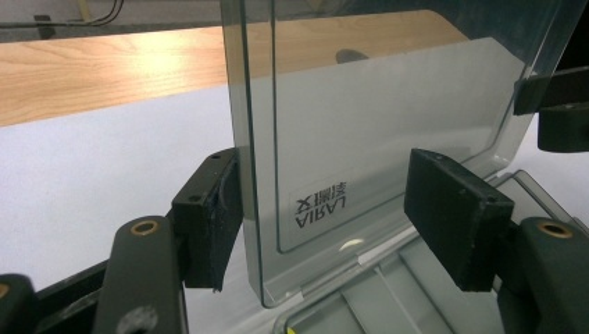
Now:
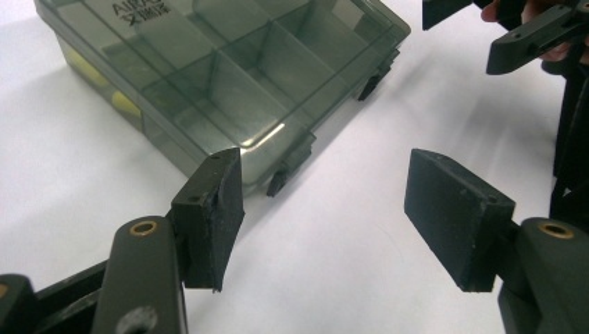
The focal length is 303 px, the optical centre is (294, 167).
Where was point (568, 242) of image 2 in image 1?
on the gripper
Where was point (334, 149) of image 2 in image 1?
out of view
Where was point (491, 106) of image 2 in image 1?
out of view
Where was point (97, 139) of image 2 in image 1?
out of view
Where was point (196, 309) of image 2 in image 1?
out of view
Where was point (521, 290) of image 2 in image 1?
on the gripper
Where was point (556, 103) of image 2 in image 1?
out of view
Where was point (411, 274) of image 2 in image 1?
out of view
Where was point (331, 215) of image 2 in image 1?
out of view
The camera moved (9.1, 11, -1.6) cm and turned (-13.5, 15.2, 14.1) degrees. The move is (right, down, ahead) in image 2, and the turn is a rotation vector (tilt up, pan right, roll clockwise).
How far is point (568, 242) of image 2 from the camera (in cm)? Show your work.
Match in image 1: it moves with the camera, so can't triangulate
Depth ≈ 5.9 cm
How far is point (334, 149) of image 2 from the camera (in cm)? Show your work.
Match in image 1: out of view, so can't triangulate
Depth ≈ 21.2 cm
